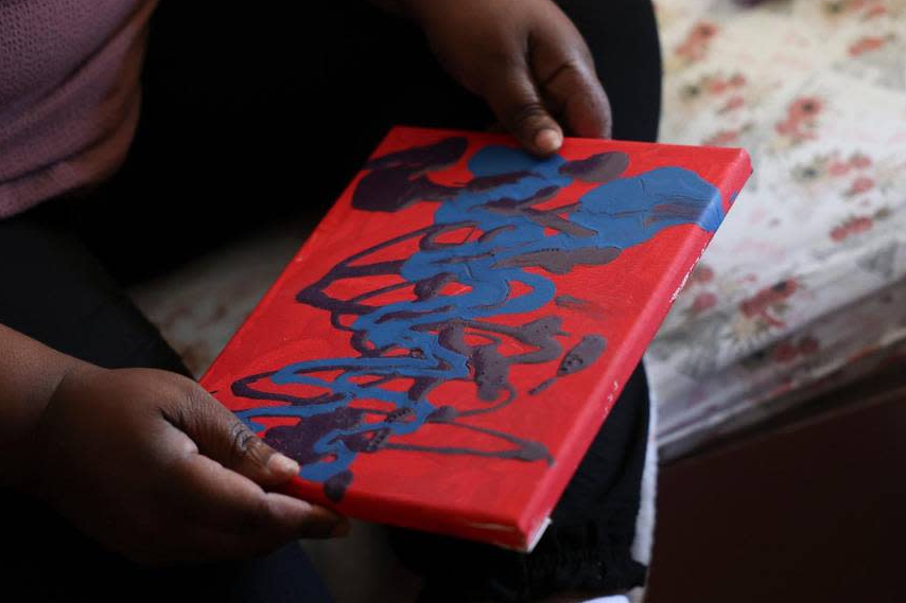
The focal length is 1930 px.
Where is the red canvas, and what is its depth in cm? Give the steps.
Pixel: (468, 320)
Edges: (284, 451), (744, 152)
Apparent size = sqrt((744 - 284)^2 + (451 - 152)^2) = 549 px
Real size ≈ 26.0 cm
Distance = focal length * real size / apparent size = 1930 * 26.0 / 549 = 91.4 cm
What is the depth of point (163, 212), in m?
1.145
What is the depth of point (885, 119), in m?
1.207
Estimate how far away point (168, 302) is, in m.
1.153
